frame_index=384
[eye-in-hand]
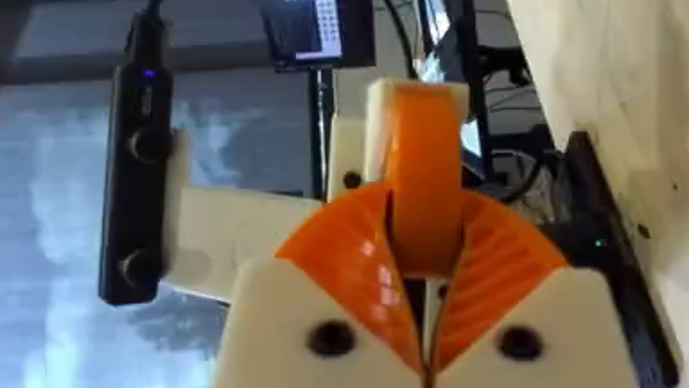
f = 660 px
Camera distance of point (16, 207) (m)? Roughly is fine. 2.6 m
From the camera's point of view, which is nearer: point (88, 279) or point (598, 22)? point (598, 22)
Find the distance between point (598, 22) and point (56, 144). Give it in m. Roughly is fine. 2.7 m
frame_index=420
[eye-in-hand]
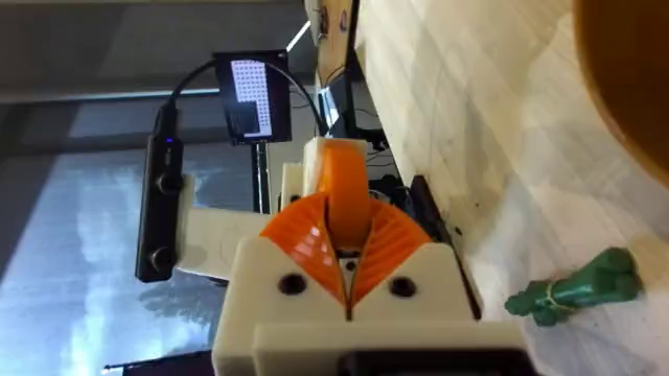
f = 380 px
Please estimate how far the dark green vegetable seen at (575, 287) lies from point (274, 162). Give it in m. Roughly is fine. 2.4 m
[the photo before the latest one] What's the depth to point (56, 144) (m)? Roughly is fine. 2.8 m
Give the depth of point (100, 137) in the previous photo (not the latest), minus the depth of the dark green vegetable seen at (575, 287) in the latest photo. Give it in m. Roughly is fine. 2.6 m
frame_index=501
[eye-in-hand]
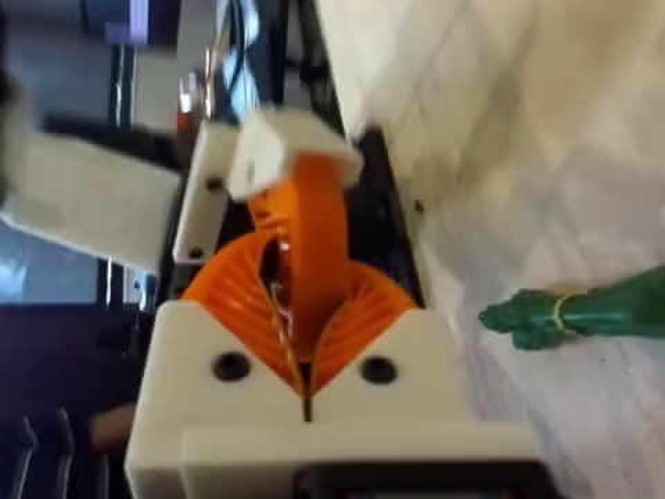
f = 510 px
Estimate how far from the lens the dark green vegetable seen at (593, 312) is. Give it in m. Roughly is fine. 0.2 m
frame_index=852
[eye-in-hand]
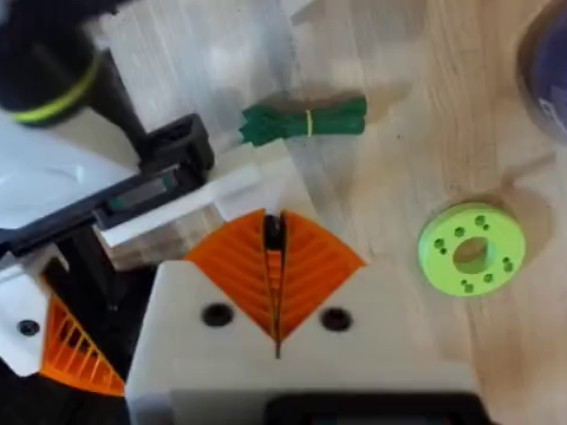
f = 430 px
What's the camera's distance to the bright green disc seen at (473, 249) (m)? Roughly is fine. 0.4 m
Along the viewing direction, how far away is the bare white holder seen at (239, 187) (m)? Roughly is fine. 0.2 m
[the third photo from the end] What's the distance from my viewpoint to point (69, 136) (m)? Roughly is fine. 2.7 m
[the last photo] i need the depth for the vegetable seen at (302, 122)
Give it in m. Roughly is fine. 0.3 m
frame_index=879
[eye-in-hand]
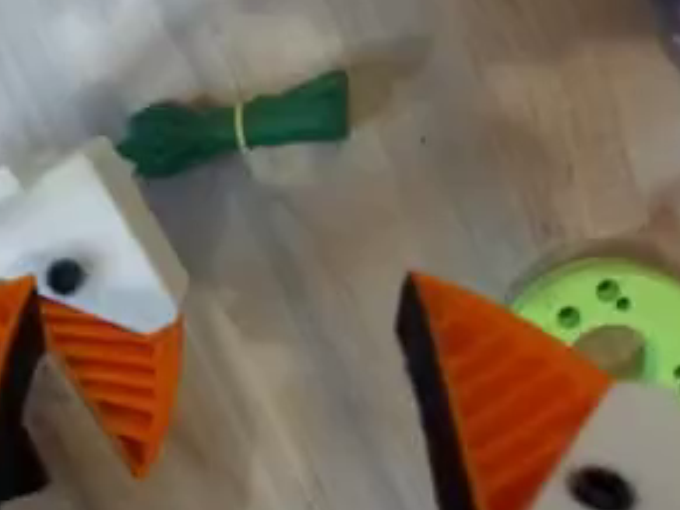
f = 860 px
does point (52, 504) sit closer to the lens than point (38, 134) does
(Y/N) N
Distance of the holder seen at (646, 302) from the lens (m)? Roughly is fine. 0.4 m
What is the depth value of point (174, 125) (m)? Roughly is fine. 0.4 m
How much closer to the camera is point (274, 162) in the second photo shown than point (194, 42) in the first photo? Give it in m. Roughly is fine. 0.5 m
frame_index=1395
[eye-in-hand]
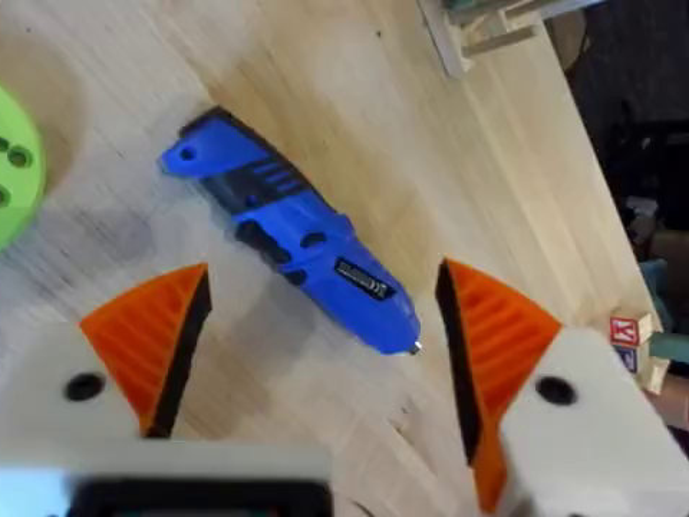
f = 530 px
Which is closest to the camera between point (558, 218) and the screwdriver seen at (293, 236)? the screwdriver seen at (293, 236)
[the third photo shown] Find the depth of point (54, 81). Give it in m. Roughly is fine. 2.3 m
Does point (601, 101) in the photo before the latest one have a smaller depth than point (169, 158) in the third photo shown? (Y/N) N
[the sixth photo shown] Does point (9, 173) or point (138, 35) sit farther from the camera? point (138, 35)
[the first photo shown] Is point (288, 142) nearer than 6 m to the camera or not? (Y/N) Y
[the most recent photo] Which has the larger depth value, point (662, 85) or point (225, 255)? point (662, 85)
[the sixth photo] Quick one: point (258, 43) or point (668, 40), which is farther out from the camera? point (668, 40)
